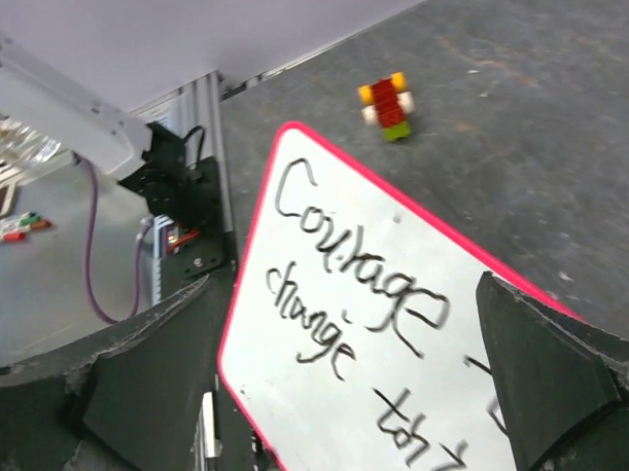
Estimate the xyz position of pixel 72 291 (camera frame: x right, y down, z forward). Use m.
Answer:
(-0.360, 0.084, 0.698)

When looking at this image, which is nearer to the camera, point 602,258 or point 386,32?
point 602,258

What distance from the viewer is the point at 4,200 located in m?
0.89

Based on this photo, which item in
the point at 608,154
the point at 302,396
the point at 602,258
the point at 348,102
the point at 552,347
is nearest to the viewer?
the point at 552,347

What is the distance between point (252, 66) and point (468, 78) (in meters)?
0.42

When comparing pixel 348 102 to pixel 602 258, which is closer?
pixel 602 258

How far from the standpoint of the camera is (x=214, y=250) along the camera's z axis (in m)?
0.61

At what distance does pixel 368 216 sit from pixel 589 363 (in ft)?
0.77

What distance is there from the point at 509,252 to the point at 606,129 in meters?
0.19

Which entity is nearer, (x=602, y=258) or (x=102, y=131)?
(x=602, y=258)

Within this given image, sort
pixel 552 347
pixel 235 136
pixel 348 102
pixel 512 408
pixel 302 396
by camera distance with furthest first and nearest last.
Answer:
pixel 235 136 > pixel 348 102 > pixel 302 396 > pixel 512 408 > pixel 552 347

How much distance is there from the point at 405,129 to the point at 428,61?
14.3 centimetres

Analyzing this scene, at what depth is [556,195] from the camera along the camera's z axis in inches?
18.12

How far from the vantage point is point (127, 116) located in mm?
525

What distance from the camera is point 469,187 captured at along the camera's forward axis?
1.668 feet

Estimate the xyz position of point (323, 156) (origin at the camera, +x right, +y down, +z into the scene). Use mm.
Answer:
(8, -59, 335)

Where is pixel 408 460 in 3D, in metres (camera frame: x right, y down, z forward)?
(0.065, 0.155, 0.301)

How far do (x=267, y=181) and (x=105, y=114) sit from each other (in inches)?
8.90

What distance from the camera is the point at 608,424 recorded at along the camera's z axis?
0.07m

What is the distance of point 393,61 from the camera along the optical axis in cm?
65.9

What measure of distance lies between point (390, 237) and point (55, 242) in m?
0.68

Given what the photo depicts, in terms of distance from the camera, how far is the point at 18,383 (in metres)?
0.07

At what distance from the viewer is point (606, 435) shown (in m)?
0.07
